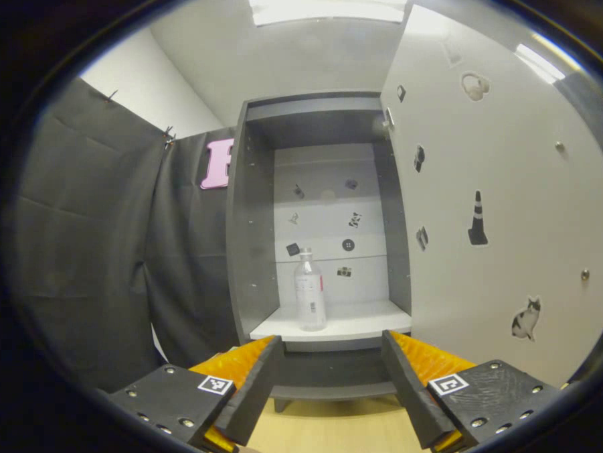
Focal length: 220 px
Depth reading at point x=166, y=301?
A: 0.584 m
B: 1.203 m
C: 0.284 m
A

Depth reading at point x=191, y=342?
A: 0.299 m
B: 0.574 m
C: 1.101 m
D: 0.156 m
B

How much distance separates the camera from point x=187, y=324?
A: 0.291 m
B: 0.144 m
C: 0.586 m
C

